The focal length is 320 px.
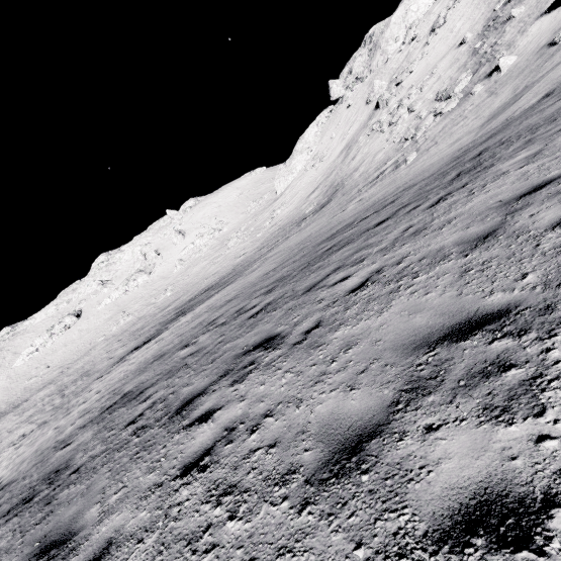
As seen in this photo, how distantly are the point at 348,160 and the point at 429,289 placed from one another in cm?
3516

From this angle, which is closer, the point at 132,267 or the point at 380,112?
the point at 380,112

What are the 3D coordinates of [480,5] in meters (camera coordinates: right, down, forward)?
(16.82, -23.04, 27.81)

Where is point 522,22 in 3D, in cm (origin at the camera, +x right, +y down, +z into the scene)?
(1538, -1637, 2102)

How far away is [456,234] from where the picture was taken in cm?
593

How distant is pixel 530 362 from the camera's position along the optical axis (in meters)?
2.48

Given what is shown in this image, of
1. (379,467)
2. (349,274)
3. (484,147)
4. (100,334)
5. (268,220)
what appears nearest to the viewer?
(379,467)

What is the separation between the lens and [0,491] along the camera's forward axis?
35.1 ft

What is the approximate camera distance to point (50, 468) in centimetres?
827

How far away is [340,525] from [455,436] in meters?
1.02

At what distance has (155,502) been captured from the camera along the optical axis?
3.68 m

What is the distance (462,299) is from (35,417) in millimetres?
36063

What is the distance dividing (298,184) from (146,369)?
1641 inches

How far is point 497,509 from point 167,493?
3.43 metres

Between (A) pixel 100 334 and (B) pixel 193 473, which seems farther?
(A) pixel 100 334

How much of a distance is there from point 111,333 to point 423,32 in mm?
56060

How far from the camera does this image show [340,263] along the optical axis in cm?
896

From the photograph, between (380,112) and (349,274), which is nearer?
(349,274)

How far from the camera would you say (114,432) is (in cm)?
742

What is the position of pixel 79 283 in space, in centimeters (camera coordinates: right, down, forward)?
(-4901, 82, 7930)

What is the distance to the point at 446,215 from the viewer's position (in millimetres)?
7280

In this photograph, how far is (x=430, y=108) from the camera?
84.7 ft

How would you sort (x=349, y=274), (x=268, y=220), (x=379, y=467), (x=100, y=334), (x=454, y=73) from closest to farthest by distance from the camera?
(x=379, y=467) < (x=349, y=274) < (x=454, y=73) < (x=268, y=220) < (x=100, y=334)
